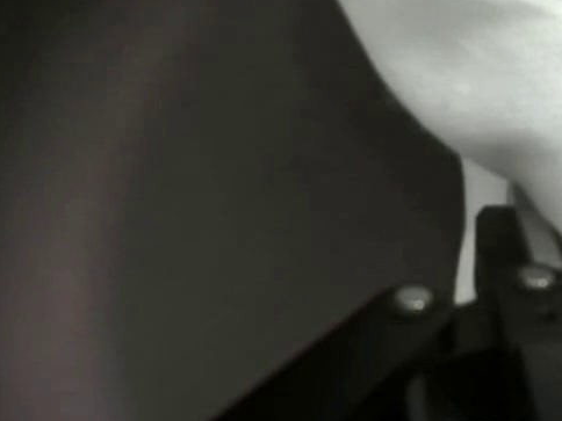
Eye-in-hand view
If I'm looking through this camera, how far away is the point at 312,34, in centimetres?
Approximately 18.6 centimetres
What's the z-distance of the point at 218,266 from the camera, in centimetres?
Approximately 20.8 centimetres
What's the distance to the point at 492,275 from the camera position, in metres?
Approximately 0.130 metres
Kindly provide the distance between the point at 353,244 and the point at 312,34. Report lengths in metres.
Approximately 0.049 metres
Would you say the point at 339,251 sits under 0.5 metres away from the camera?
Yes
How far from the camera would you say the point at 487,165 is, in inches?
Approximately 5.8 inches
